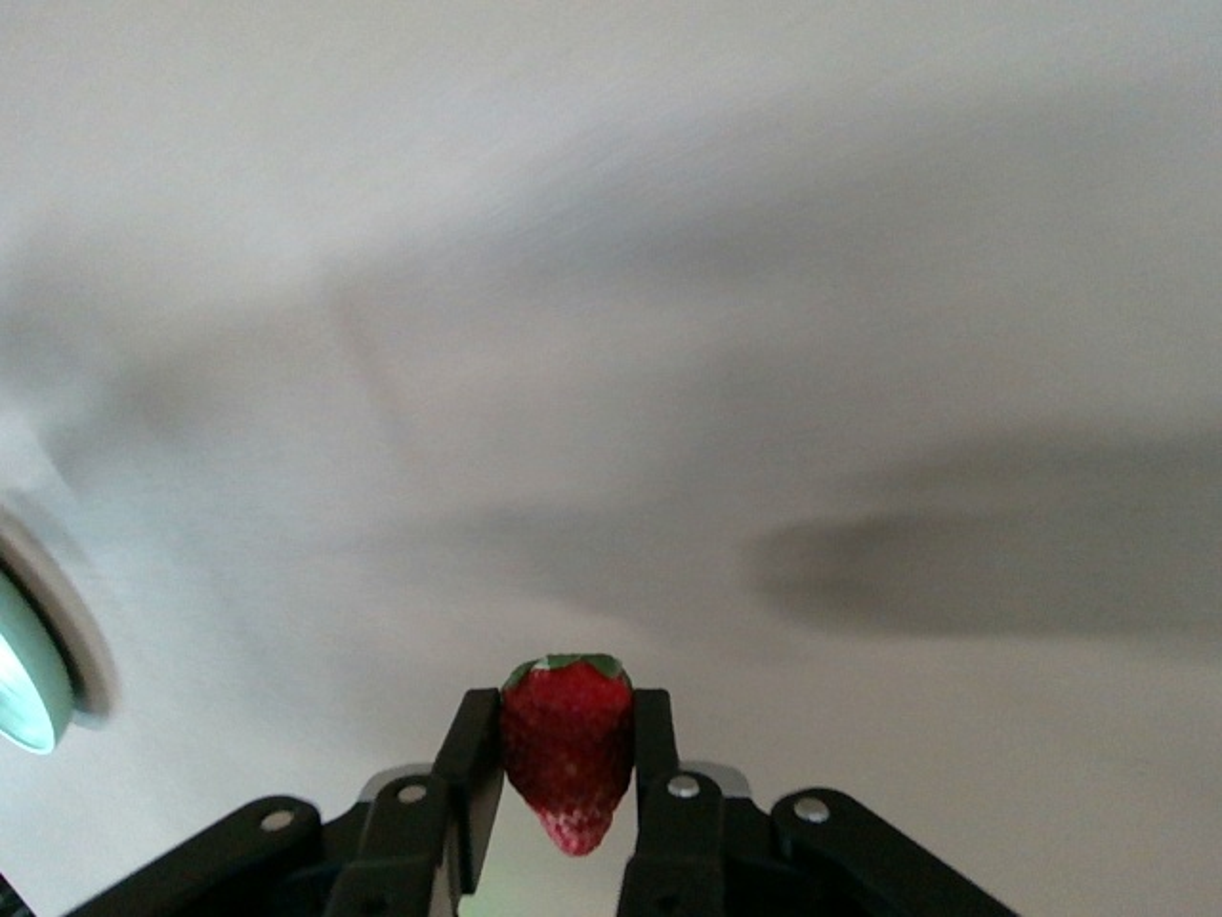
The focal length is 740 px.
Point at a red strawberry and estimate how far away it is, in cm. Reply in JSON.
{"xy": [566, 705], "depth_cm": 14.2}
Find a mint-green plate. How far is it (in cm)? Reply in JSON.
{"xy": [35, 688], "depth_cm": 43.7}
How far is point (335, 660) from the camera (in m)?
0.322
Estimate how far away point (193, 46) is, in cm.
20.7
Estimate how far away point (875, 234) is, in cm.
14.8
